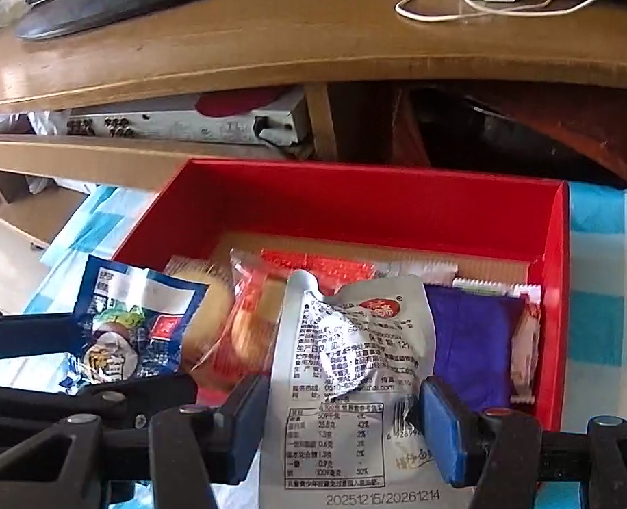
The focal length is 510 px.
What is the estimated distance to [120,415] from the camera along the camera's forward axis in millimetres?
138

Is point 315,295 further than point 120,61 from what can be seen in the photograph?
No

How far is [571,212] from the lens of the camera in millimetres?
347

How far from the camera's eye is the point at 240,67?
348 millimetres

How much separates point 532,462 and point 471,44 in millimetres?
302

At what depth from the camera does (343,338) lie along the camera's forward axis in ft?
0.471

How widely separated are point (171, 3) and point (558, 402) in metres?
0.552

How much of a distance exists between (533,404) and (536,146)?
256 millimetres

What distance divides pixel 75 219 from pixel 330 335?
0.507m

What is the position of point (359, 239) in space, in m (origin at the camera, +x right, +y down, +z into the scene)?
(0.034, -0.011, 0.375)

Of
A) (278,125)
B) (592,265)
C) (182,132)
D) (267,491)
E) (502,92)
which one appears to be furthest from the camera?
(182,132)

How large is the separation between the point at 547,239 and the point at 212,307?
222 mm

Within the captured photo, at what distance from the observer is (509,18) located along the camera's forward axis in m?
0.328

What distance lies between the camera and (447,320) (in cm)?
27.8

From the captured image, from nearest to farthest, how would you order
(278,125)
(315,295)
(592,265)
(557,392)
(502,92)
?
(315,295) < (557,392) < (592,265) < (502,92) < (278,125)

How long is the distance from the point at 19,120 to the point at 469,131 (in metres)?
0.597

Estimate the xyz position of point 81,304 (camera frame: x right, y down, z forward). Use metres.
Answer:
(-0.106, 0.022, 0.215)

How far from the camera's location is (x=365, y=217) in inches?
14.19

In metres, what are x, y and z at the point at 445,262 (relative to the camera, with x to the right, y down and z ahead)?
(0.093, 0.005, 0.349)

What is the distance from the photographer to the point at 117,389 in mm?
151

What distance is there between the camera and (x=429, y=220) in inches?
13.48

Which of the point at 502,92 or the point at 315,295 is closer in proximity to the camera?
the point at 315,295

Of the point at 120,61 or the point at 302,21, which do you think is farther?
the point at 120,61
